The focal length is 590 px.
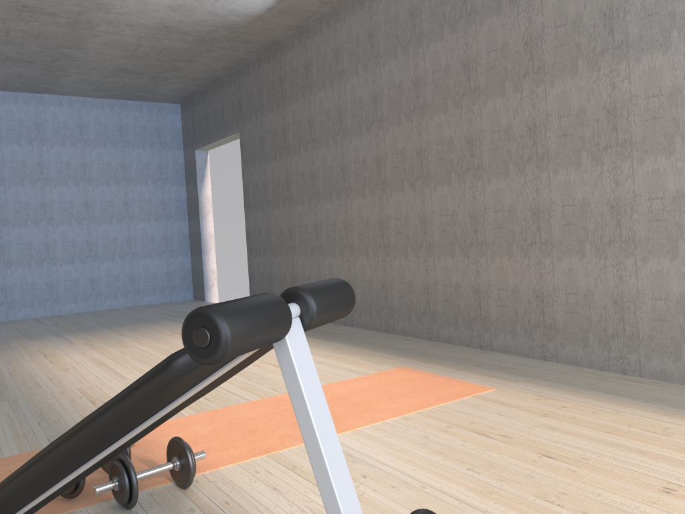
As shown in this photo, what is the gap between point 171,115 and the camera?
8.30m

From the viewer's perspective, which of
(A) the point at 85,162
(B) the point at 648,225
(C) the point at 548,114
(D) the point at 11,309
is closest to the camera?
(B) the point at 648,225

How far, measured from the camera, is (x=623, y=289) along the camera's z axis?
311 centimetres

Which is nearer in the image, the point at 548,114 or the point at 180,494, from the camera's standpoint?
the point at 180,494

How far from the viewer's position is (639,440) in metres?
2.22

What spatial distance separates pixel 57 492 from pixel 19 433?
62.8 inches

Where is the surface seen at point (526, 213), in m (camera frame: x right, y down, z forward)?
(1.11, -0.26, 3.58)

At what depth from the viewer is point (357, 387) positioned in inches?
125

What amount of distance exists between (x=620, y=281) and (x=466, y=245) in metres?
1.11

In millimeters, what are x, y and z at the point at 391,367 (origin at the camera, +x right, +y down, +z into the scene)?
(300, 671, 3619)

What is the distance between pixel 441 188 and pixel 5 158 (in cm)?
567

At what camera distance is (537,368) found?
3381 mm

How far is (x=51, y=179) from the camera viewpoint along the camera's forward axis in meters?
7.45

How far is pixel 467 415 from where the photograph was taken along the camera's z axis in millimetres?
2612

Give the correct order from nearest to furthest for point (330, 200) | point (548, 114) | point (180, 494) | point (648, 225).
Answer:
point (180, 494) < point (648, 225) < point (548, 114) < point (330, 200)

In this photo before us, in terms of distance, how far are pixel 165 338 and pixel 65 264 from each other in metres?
3.16

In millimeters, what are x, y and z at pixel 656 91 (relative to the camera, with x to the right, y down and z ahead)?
(1533, -808, 2896)

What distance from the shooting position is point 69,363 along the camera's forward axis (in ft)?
14.1

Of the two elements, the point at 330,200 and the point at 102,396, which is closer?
the point at 102,396

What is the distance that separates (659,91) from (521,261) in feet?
3.97

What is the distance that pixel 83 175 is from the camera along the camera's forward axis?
7.66m

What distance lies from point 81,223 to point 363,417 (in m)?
6.18

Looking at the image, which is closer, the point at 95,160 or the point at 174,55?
the point at 174,55
